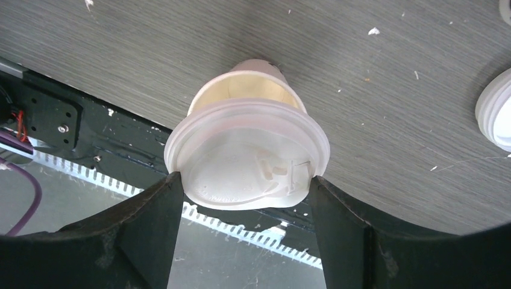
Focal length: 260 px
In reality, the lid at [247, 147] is 8.8cm wide.
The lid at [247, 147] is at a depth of 13.1cm.
